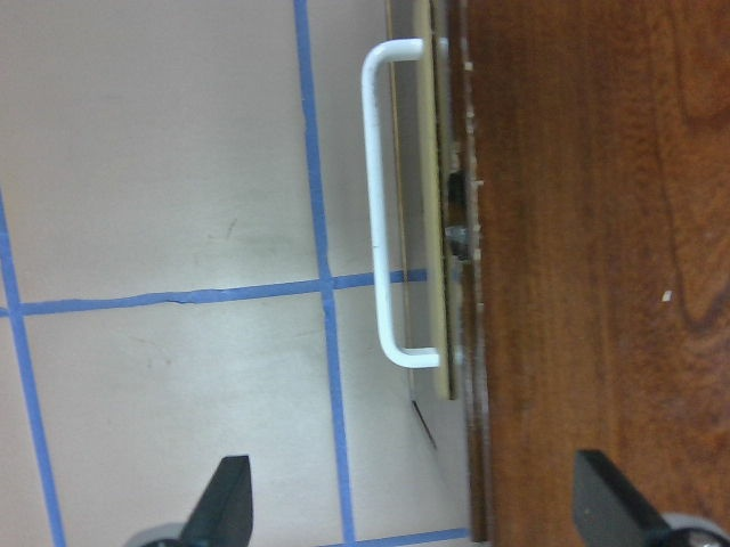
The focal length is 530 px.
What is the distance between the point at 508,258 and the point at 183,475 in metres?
0.36

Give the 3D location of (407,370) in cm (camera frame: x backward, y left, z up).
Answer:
(-44.9, -3.4, -8.1)

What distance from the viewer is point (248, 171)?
413mm

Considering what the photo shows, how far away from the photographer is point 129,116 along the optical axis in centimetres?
39.9

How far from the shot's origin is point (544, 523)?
0.802 feet

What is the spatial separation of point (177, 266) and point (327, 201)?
0.426 feet

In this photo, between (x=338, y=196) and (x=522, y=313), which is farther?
(x=338, y=196)

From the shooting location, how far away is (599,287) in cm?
22.9

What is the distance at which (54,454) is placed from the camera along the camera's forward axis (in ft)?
1.42

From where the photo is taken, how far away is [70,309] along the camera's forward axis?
0.42 m

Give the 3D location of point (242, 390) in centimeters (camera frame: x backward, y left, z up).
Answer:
(-43.9, 10.4, -9.5)

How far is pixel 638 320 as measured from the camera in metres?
0.23

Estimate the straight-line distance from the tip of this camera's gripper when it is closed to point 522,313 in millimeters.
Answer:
95

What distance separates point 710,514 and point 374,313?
0.851 ft

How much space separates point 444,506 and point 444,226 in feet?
1.05

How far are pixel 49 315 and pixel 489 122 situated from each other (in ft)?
1.22

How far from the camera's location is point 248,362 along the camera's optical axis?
43.6 cm

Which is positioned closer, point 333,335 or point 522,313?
point 522,313

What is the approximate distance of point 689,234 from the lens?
230 millimetres

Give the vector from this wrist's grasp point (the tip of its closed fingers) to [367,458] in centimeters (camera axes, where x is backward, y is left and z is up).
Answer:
(-29.8, 1.3, -10.1)

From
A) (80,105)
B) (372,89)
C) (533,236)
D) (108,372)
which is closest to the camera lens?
(533,236)

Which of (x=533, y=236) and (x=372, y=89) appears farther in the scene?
(x=372, y=89)

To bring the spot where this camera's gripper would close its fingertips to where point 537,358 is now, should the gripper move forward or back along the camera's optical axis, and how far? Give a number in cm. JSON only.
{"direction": "forward", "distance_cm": 7.0}

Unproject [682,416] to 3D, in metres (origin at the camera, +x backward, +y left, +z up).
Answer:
(-0.244, -0.145, -0.065)

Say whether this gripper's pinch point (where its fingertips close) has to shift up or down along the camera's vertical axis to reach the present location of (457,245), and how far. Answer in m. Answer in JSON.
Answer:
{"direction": "up", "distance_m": 0.071}

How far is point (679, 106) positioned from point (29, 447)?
0.50 m

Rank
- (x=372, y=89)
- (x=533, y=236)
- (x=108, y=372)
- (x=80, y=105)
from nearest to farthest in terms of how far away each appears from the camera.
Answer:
(x=533, y=236), (x=372, y=89), (x=80, y=105), (x=108, y=372)
